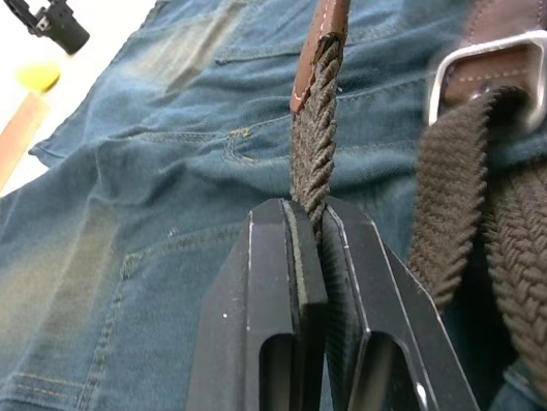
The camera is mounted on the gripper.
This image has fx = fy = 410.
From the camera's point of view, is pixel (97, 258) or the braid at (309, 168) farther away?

pixel (97, 258)

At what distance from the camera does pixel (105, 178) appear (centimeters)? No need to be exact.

30 centimeters

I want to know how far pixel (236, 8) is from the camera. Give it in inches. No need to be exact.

15 inches

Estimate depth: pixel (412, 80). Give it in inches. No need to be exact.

8 inches

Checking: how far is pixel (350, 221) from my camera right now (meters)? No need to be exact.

0.08 meters

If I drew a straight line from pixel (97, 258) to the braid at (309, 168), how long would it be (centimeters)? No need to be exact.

23 centimeters

